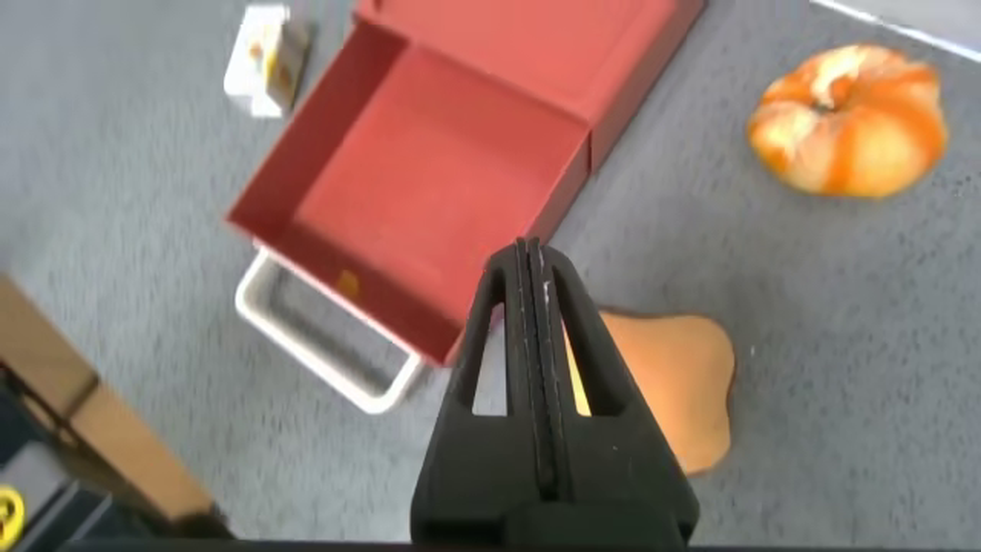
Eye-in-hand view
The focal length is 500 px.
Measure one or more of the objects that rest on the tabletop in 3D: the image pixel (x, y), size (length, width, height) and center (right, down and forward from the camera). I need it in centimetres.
peeled tangerine: [856, 120]; [10.3, 9.6, 4.7]; [22.4, -9.5, 31.7] cm

